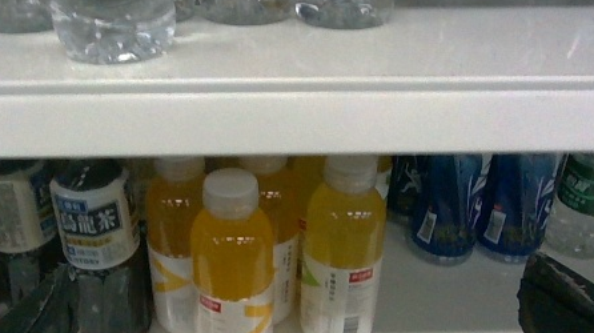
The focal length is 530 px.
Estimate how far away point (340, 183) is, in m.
0.404
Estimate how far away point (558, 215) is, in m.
0.573
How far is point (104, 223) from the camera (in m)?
0.403
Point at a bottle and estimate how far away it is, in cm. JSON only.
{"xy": [232, 239], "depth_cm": 37.9}
